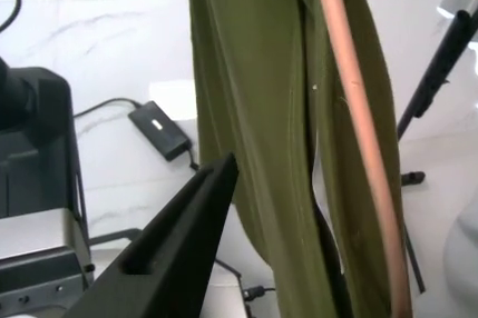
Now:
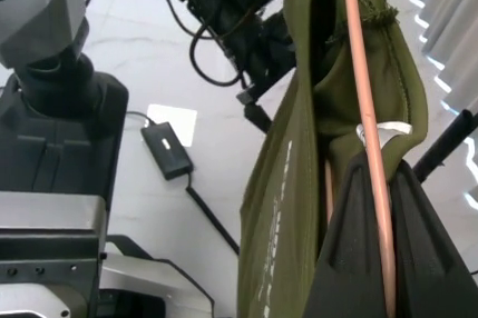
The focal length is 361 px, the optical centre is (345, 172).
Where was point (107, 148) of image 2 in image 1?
[59, 152]
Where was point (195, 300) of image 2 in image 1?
[219, 278]
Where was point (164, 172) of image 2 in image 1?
[163, 154]
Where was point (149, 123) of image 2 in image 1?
[135, 107]
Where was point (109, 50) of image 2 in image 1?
[73, 37]
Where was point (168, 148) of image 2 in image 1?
[161, 128]
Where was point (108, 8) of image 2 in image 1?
out of view
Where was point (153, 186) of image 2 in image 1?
[156, 170]
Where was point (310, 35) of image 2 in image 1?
moved
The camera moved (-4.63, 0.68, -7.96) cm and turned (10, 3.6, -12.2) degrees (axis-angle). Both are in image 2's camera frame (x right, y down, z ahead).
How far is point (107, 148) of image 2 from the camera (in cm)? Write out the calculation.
In image 1: (59, 152)
Lens distortion: too large to triangulate
Depth: about 52.3 cm
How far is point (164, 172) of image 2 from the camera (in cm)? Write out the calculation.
In image 1: (163, 154)
Lens distortion: small
Corrected for the turn = (163, 154) rotated by (-10, -3.6, 12.2) degrees = (136, 175)
Shift in x = 136 - 164 = -28 px
Pixels from centre = 136 - 345 = -209 px
Depth = (focal length * move right - pixels from centre * move ahead) / shift = (361 * (-4.63) - (-209) * (-7.96)) / (-28) = (-1671.43 - 1663.64) / (-28) = -3335.07 / (-28) = 119.1 cm
